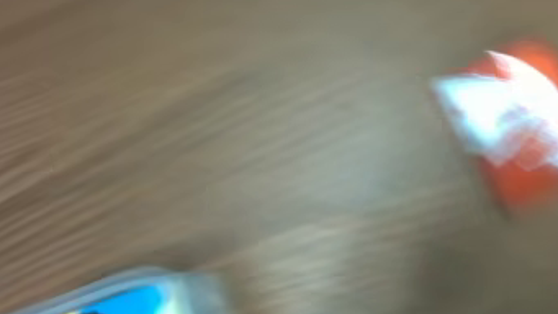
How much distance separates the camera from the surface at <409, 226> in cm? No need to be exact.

35 cm

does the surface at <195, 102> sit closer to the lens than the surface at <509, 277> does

no

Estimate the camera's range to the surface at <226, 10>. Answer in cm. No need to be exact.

39 cm

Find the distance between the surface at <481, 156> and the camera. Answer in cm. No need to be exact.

34 cm

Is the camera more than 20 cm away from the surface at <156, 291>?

yes

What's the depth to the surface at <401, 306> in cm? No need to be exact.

34 cm

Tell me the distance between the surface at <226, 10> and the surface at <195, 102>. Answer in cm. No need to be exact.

7 cm

